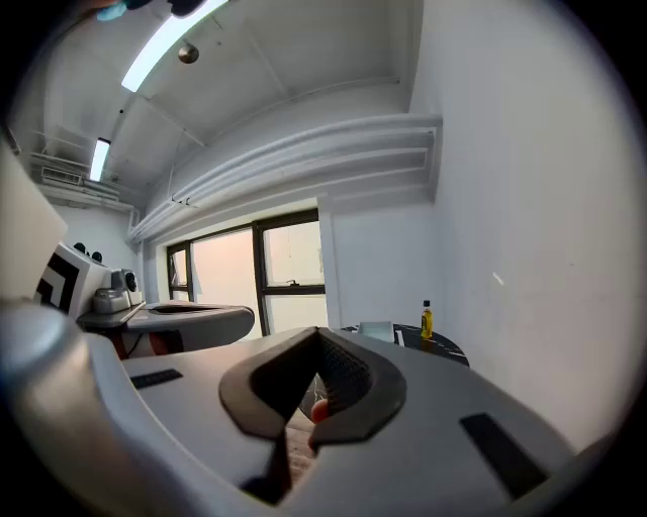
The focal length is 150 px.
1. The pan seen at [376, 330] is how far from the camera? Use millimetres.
690 millimetres
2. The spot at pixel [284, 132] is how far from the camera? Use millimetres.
1111 millimetres
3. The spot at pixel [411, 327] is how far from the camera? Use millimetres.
827 millimetres
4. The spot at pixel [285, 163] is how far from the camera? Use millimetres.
1145 millimetres
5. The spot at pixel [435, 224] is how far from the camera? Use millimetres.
1127 millimetres
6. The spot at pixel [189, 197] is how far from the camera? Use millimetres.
1438 millimetres
